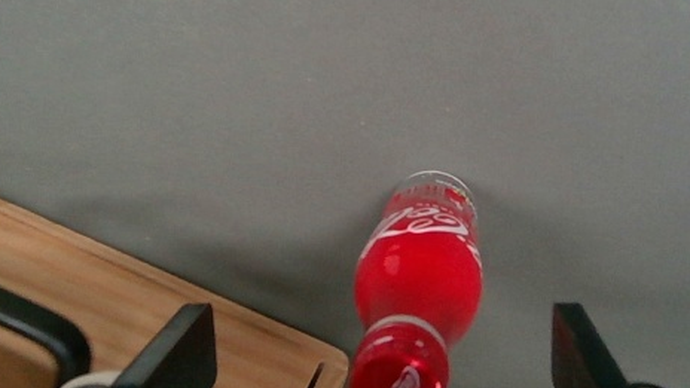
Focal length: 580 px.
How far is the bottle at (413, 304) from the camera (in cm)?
23.2
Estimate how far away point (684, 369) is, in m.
0.346
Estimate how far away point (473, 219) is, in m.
0.298
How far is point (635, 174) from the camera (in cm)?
33.5
